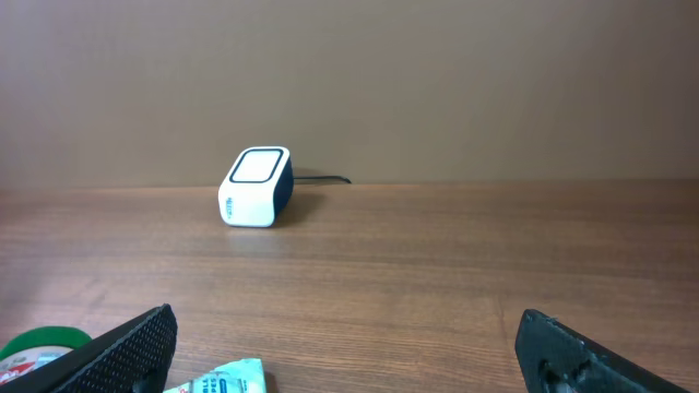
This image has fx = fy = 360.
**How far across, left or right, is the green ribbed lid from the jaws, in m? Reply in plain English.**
To be in line with the green ribbed lid, the fingertips should slide 0.223 metres to the left.

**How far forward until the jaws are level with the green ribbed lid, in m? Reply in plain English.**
Depth-wise, along the approach, the green ribbed lid lies in front of the fingers by 0.130 metres.

